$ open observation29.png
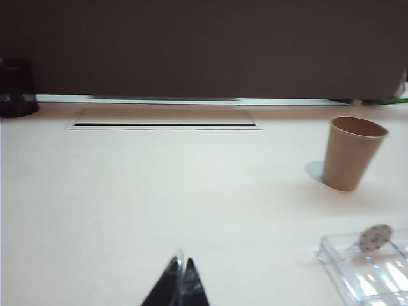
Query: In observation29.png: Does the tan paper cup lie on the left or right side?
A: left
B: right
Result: B: right
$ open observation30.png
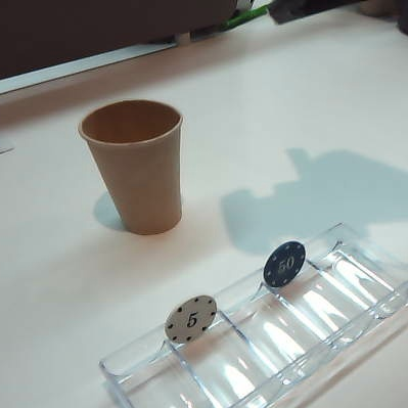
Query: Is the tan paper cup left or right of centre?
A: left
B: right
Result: A: left
